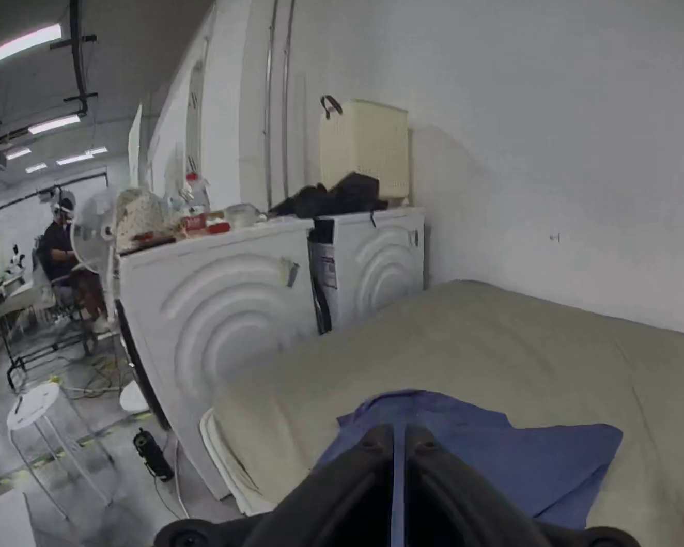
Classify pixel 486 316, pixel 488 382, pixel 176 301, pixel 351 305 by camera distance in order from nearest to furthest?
pixel 488 382
pixel 176 301
pixel 486 316
pixel 351 305

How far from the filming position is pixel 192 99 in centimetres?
211.9

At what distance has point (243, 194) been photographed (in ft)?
5.291

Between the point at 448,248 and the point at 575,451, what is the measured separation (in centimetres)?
117.4

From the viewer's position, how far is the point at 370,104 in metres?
1.146

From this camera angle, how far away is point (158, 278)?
601 millimetres

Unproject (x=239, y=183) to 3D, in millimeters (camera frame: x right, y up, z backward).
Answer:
(-594, 512, -1589)

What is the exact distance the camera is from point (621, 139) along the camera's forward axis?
67.1 centimetres

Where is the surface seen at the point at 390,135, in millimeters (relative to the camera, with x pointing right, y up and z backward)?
(200, 643, -1256)

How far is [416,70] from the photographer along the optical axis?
128.0cm

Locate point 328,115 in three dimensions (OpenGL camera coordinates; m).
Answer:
(-0.088, 0.712, -1.226)

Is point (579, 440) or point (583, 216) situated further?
point (583, 216)

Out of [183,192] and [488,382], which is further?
[183,192]

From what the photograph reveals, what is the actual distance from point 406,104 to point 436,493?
165.4cm

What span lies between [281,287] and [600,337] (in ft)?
3.244

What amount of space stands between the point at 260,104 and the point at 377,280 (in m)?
1.286

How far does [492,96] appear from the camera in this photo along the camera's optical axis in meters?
1.035

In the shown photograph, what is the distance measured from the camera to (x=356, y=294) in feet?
3.485

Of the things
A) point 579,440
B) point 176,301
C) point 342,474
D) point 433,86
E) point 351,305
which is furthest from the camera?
point 433,86

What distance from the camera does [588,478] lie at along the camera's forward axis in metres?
0.246

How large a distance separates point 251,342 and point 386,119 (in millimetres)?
1080

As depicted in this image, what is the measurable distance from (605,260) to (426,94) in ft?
3.737

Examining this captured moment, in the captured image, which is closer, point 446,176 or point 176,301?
point 176,301
